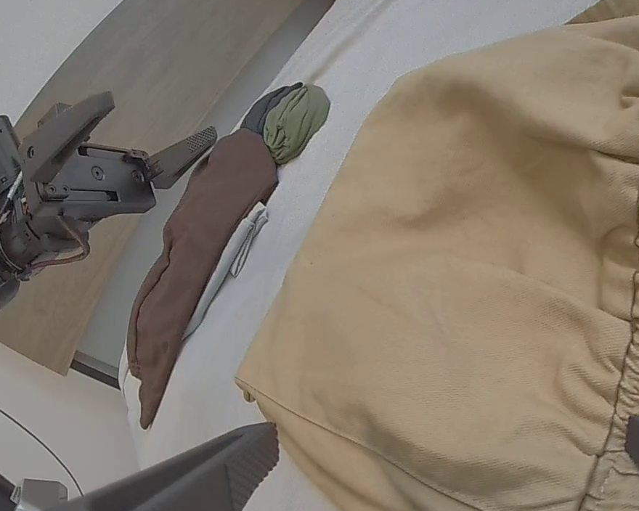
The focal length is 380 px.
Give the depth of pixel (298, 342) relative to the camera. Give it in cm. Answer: 19.3 centimeters
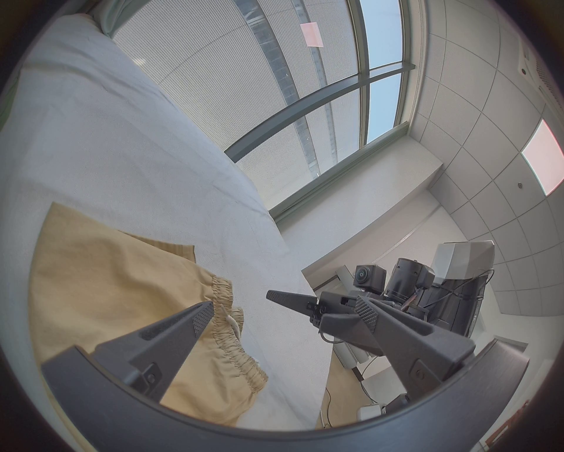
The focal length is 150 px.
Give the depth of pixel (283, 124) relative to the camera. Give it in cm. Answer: 115.3 centimeters
